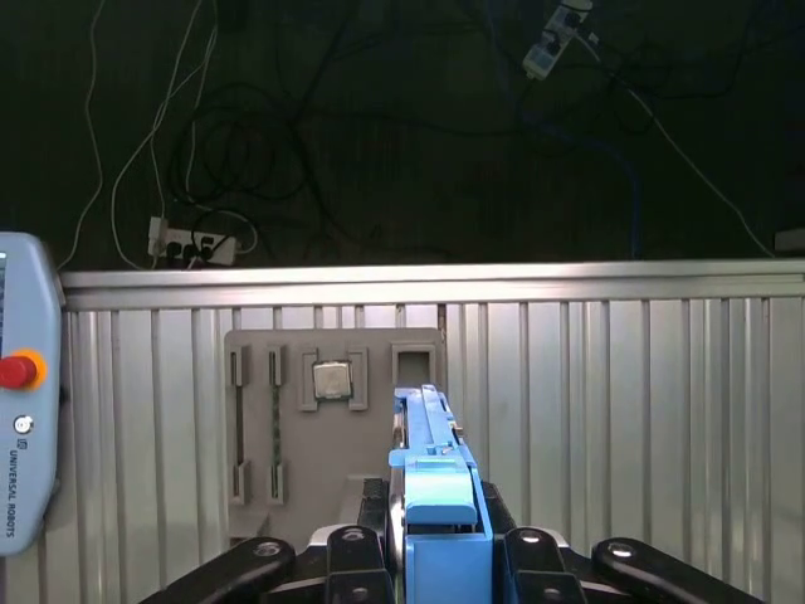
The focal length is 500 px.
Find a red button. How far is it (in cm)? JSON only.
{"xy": [18, 370], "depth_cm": 42.9}
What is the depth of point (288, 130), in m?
1.317
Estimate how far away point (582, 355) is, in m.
0.487
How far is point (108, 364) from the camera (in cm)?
48.4
